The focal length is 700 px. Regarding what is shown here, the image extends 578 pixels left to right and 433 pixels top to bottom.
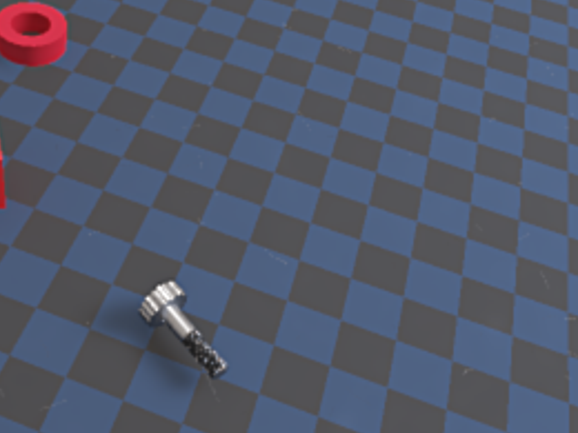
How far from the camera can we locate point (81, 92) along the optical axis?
52.5 cm

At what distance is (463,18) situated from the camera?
2.355 feet

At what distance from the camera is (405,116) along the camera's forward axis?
0.601m

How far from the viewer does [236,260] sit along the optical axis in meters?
0.460
